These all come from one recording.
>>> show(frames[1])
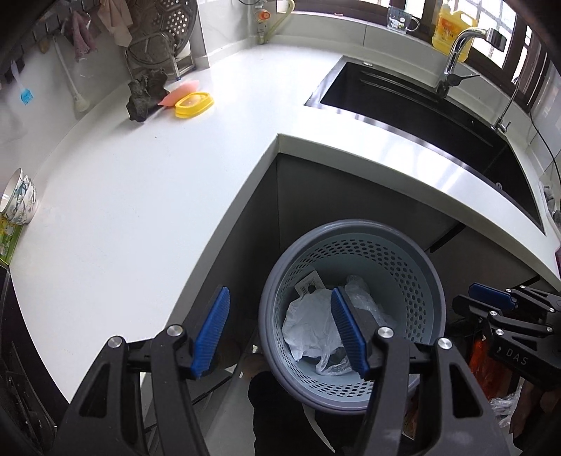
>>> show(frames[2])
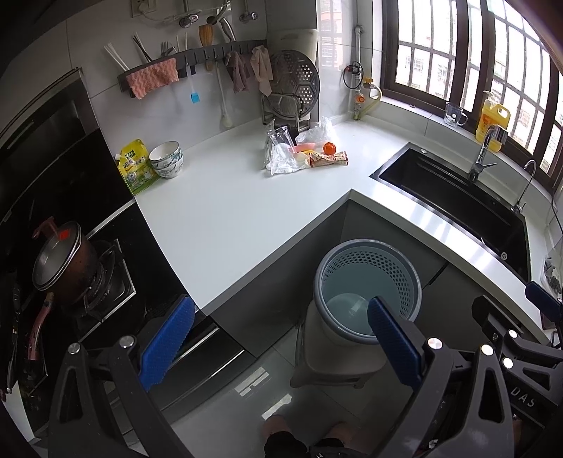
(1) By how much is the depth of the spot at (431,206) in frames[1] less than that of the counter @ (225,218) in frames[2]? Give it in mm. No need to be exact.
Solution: 256 mm
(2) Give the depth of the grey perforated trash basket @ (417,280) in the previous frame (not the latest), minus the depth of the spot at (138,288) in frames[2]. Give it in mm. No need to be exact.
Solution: -113 mm
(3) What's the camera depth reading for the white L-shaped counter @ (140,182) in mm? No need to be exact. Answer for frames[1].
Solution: 251 mm
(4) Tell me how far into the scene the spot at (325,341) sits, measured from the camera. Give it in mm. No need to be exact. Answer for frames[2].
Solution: 624 mm
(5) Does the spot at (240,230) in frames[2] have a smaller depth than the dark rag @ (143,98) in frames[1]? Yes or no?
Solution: no
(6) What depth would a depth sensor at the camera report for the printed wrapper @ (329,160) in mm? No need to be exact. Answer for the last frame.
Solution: 648 mm
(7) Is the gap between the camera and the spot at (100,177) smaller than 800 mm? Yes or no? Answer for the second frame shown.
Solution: yes
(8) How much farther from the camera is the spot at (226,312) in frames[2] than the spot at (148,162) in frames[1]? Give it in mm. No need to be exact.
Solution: 196 mm
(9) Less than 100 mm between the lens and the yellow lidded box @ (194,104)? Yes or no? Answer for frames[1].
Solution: no
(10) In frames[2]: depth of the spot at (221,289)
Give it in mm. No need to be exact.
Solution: 400 mm
